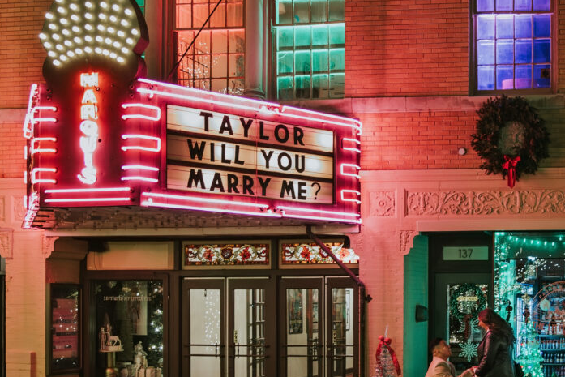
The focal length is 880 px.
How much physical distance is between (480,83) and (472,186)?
5.59 ft

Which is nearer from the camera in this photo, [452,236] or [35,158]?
[35,158]

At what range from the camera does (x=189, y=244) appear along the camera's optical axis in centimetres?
1527

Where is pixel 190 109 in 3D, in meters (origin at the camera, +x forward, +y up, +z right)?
(12.11, 1.07, -1.26)

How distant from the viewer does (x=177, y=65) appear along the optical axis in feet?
44.6

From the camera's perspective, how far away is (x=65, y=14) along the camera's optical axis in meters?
12.0

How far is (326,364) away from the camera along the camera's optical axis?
14615 mm

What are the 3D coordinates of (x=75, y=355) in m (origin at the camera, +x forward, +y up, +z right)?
(15.42, -2.92, -3.61)

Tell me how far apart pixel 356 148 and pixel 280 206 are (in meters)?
1.79

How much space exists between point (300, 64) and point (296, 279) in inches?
143

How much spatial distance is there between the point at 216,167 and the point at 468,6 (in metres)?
4.95

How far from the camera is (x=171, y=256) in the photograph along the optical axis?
50.2ft

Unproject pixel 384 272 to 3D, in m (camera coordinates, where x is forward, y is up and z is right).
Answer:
(13.87, -1.34, 1.63)

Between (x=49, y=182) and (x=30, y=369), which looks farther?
(x=30, y=369)

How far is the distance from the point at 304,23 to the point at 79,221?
495 centimetres

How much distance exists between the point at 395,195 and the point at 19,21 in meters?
7.11

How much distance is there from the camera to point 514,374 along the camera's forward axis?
1180 cm

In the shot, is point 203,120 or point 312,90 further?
point 312,90

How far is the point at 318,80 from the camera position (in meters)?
14.8

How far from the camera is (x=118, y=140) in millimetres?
11517

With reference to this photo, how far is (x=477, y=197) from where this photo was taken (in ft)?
44.8
